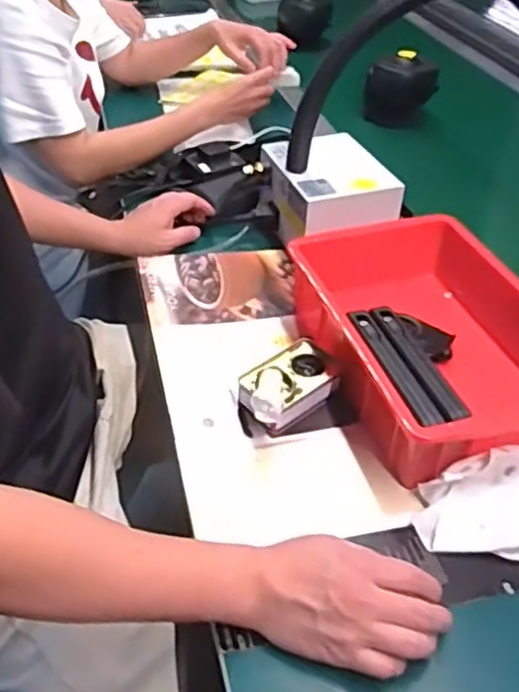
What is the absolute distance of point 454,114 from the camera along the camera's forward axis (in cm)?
139.9

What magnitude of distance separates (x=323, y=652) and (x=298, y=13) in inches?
50.85

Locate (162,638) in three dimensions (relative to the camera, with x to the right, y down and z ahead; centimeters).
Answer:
(-8.2, 23.7, 59.6)

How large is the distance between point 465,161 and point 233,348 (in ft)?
2.958

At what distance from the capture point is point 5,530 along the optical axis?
15.61 inches

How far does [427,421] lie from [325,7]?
3.624 ft

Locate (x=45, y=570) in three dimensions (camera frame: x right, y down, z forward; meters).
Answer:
(-0.125, 0.129, 0.408)

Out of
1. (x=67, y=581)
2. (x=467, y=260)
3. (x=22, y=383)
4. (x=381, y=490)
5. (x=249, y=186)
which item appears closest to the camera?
(x=67, y=581)

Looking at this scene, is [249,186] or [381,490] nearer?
[381,490]

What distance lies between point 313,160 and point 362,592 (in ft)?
1.785

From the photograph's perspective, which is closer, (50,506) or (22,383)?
(50,506)

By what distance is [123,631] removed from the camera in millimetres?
570

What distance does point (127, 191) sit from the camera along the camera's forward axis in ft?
3.275

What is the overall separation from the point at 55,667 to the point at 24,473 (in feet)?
0.494

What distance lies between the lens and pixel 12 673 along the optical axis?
22.09 inches

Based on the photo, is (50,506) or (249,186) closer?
(50,506)

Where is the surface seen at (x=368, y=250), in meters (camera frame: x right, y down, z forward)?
(0.129, -0.117, 0.834)

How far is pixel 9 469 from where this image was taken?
0.581 m

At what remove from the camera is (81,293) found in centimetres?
113.6

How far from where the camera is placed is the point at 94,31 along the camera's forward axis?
114.3 cm

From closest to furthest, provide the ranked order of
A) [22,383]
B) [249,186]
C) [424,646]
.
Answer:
[424,646], [22,383], [249,186]

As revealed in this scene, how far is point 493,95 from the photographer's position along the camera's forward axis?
52.96 inches

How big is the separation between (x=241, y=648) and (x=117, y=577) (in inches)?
5.33
